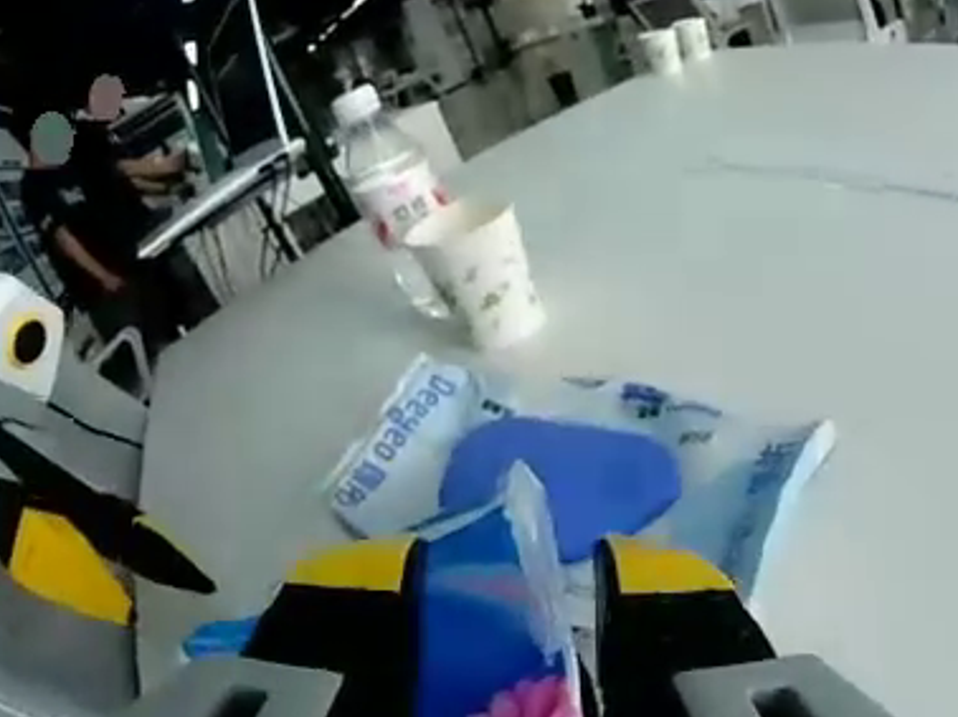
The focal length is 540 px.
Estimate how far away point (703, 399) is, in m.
0.23
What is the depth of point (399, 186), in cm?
35.2
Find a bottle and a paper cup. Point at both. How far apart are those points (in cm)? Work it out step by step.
Bottle: at (386, 171), depth ≈ 34.9 cm
Paper cup: at (465, 244), depth ≈ 29.3 cm
Difference across the image ≈ 8.2 cm
Depth difference = 34.9 - 29.3 = 5.6 cm
Total distance = sqrt(difference across the image^2 + depth difference^2) = sqrt(8.2^2 + 5.6^2) = 9.9 cm
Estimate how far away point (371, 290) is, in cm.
51.2
